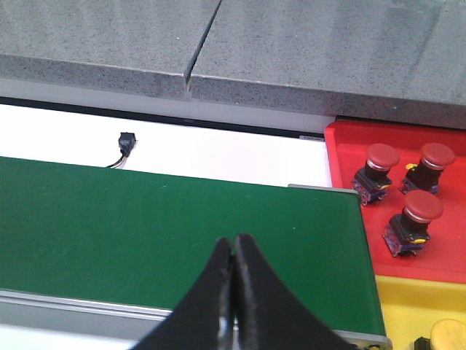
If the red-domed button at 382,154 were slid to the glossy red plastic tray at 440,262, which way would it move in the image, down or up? down
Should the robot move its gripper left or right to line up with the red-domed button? right
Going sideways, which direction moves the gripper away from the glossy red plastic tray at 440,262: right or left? left
